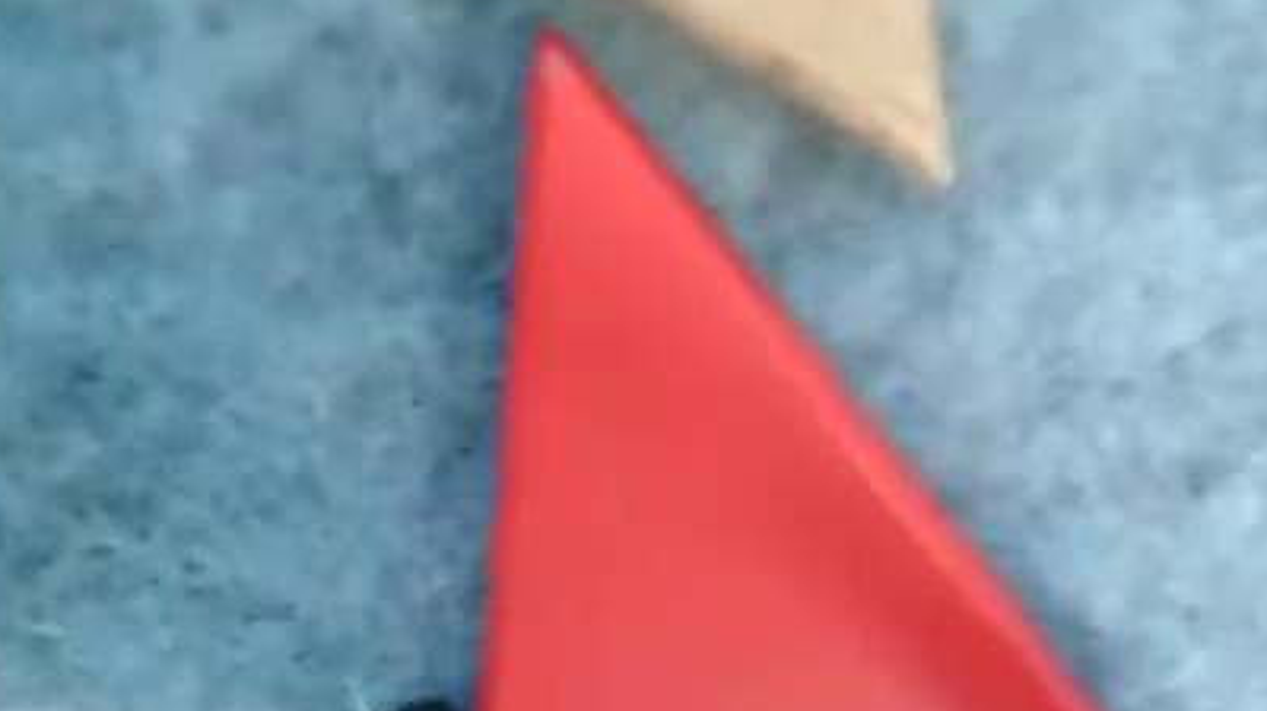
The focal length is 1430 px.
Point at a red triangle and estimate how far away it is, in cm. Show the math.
Position in the image: (773, 709)
Opposite edges: (492, 582), (1033, 629)
Apparent size = sqrt((1033 - 492)**2 + (629 - 582)**2) = 543 px
Physical size ~ 3.9 cm
Distance = focal length * physical size / apparent size = 1430 * 3.9 / 543 = 10.3 cm
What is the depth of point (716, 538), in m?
0.10
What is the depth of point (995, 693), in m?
0.10
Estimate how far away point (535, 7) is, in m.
0.09
